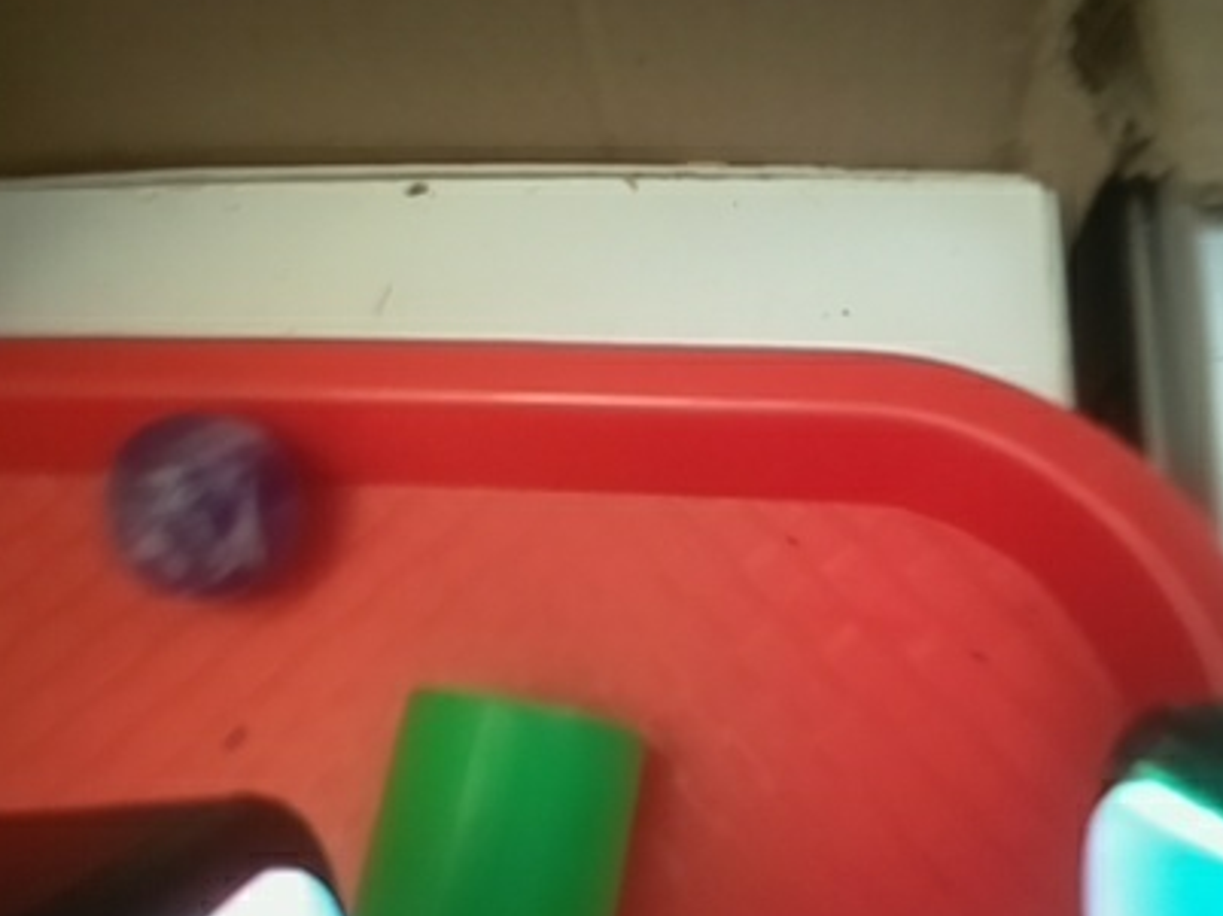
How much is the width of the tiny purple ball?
That'd be about 24 millimetres.
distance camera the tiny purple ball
Looks like 129 millimetres.
